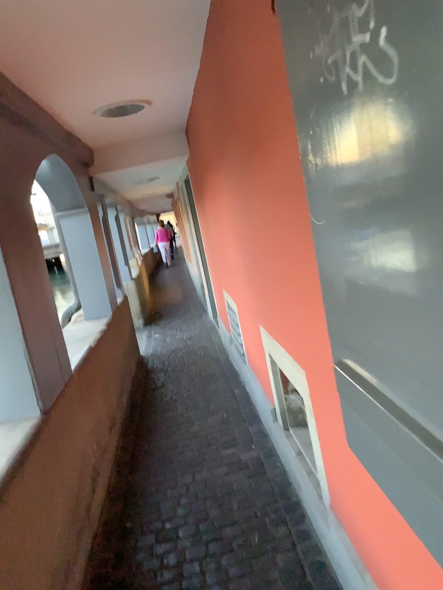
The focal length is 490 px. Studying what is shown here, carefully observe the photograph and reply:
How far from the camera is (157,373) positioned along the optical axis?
475 cm

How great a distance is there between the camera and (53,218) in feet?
13.9

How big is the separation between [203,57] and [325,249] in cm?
194

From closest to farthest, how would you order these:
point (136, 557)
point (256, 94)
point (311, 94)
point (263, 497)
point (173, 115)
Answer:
1. point (311, 94)
2. point (256, 94)
3. point (136, 557)
4. point (263, 497)
5. point (173, 115)

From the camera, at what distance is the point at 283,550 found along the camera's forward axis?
1986 mm

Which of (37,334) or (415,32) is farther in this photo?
(37,334)

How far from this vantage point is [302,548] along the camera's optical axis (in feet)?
6.47

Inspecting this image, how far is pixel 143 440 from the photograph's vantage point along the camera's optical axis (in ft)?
11.1

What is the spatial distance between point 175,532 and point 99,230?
2.85 metres

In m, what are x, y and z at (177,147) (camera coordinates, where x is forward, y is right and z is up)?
(4.81, -0.42, 1.38)

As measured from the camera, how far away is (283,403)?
8.09ft

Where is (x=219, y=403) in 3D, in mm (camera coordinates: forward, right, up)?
(3727, -9, -872)

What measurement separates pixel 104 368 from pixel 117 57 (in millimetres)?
2067

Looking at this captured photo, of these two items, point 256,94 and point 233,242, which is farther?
point 233,242

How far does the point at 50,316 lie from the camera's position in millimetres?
2416

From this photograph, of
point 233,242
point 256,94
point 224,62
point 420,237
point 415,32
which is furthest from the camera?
point 233,242

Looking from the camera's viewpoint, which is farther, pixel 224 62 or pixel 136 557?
pixel 136 557

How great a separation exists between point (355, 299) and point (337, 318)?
0.46 ft

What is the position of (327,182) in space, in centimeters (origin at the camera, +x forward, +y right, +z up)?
(86, 19, 19)

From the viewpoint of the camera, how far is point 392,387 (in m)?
0.74

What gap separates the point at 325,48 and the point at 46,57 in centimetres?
182

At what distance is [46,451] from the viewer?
197cm

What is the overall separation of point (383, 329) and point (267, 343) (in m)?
1.72
